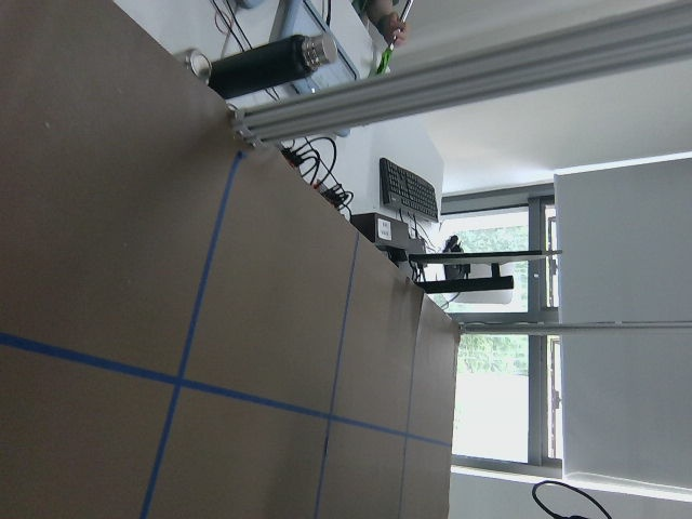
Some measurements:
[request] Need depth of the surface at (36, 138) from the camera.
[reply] ~45.6 centimetres
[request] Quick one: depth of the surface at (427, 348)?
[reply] ~127.2 centimetres
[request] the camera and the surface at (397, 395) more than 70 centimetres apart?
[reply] yes
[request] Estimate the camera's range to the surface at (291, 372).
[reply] ~79.2 centimetres
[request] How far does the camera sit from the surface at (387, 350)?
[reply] ~108.3 centimetres
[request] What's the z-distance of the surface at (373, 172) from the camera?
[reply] ~139.6 centimetres
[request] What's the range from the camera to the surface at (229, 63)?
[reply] ~80.2 centimetres
